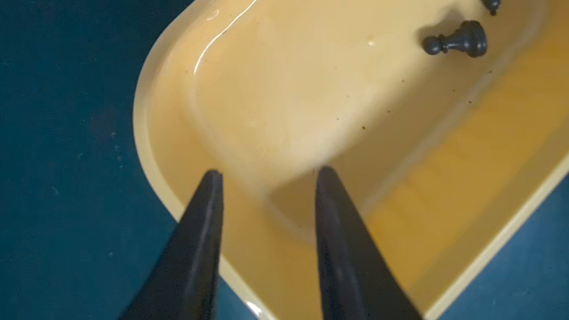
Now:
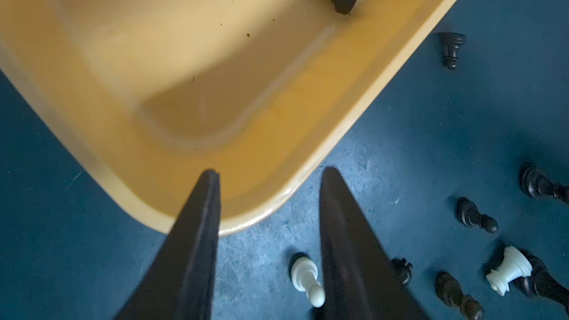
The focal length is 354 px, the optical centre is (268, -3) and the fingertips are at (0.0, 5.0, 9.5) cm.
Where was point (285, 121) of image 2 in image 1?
[408, 225]
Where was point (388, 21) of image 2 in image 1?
[521, 128]
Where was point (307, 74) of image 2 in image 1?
[424, 170]
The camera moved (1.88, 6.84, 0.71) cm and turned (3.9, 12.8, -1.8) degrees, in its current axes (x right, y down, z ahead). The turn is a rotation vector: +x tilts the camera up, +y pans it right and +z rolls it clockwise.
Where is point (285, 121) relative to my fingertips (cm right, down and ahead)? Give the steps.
Match in image 1: (408, 225)
Lens distortion: small
Without the rotation = (408, 225) rotated by (-3.9, -12.8, 1.8) degrees = (320, 249)
Parallax in y = 249 - 121 = 128 px
Pixels from centre = 249 - (-3) = 252 px
Depth = (focal length * move down - pixels from centre * move ahead) / parallax = (354 * 6.84 - 252 * 0.71) / 128 = (2421.36 - 178.92) / 128 = 2242.44 / 128 = 17.5 cm
Right of the camera: about 0.8 cm
Down from the camera: about 5.8 cm
From the fingertips = (right, down, depth) - fingertips = (0.8, 5.8, 17.5) - (0.0, 5.0, 9.5) = (0.8, 0.8, 8.0) cm
Between the fingers? no
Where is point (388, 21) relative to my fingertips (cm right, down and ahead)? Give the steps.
Match in image 1: (521, 128)
Lens distortion: small
Without the rotation = (521, 128) rotated by (-3.9, -12.8, 1.8) degrees = (417, 145)
Parallax in y = 145 - 21 = 124 px
Pixels from centre = 145 - (-3) = 148 px
Depth = (focal length * move down - pixels from centre * move ahead) / parallax = (354 * 6.84 - 148 * 0.71) / 124 = (2421.36 - 105.08) / 124 = 2316.28 / 124 = 18.7 cm
Right of the camera = (x - centre x) * depth / focal length = (388 - 268) * 18.7 / 354 = 6.3 cm
Down from the camera = (y - centre y) * depth / focal length = (21 - (-3)) * 18.7 / 354 = 1.3 cm
From the fingertips = (right, down, depth) - fingertips = (6.3, 1.3, 18.7) - (0.0, 5.0, 9.5) = (6.3, -3.7, 9.2) cm
Between the fingers? no
